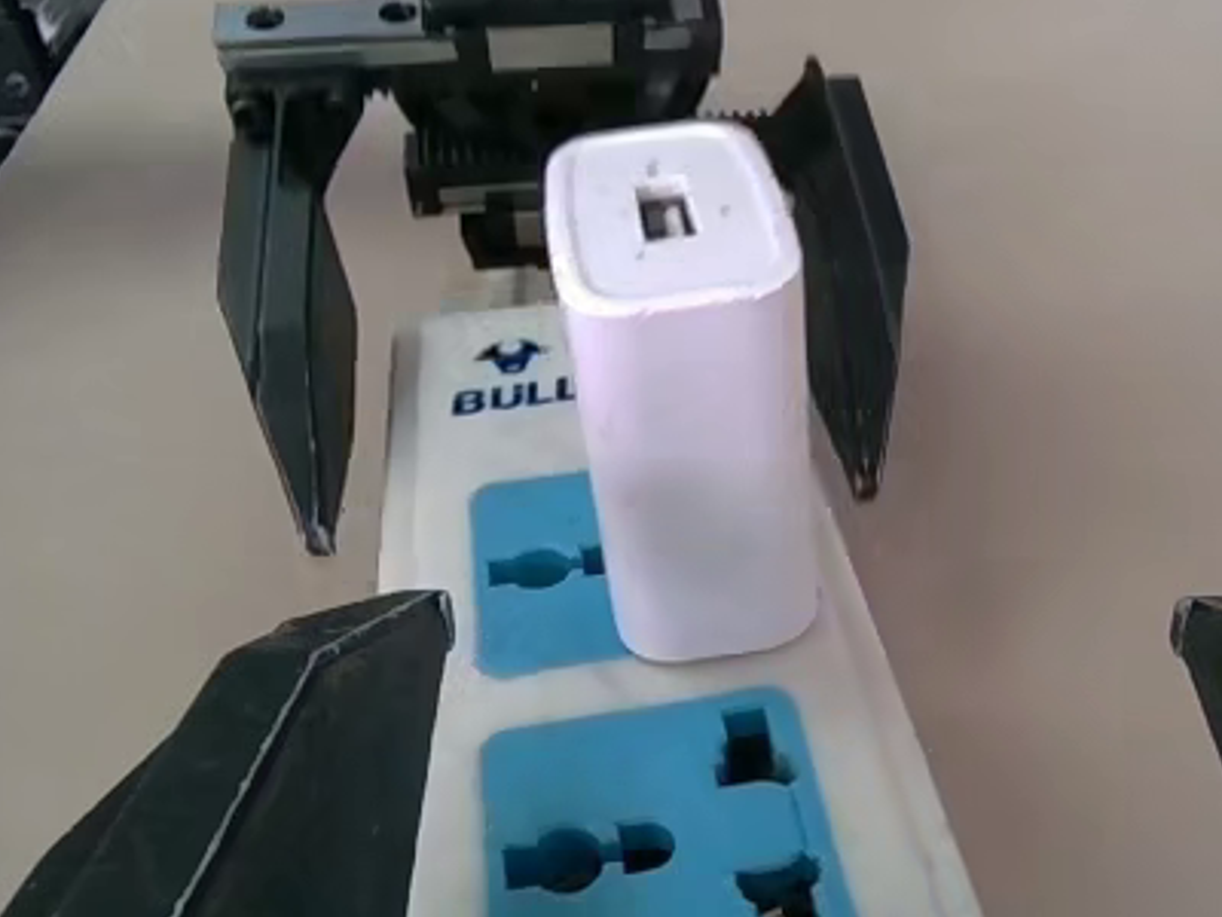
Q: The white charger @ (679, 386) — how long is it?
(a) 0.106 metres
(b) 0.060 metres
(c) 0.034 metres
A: (b)
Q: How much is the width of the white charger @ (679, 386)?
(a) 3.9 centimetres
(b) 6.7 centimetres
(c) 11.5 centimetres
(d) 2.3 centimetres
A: (d)
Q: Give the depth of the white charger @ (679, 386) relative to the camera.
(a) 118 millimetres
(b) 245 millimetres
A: (a)
